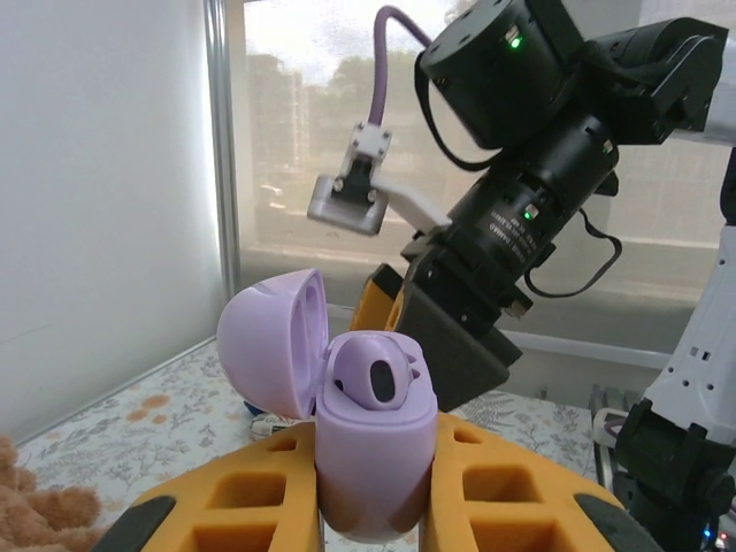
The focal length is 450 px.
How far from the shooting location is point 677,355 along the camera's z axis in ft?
1.356

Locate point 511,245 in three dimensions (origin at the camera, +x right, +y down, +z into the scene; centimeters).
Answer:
(7.8, -1.6, 23.8)

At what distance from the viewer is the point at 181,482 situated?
6.8 cm

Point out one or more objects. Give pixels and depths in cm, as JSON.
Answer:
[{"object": "lilac charging case", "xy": [374, 459], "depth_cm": 6.7}]

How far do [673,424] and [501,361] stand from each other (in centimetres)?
31.1

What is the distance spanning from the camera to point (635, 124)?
24.5cm

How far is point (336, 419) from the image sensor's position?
6.8 cm

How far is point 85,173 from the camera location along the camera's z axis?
68.6 cm

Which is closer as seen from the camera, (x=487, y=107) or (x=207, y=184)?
(x=487, y=107)

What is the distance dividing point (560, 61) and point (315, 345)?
221 millimetres

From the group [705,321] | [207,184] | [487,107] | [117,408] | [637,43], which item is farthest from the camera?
[207,184]

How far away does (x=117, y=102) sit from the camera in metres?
0.721

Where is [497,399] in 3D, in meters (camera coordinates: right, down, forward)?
(0.217, 0.199, 0.729)

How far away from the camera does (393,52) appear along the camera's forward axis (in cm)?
79.6

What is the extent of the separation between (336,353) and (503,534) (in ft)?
0.122

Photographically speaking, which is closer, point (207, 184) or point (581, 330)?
point (581, 330)

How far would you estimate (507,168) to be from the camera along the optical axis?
252mm

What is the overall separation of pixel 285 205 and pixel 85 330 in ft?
1.425
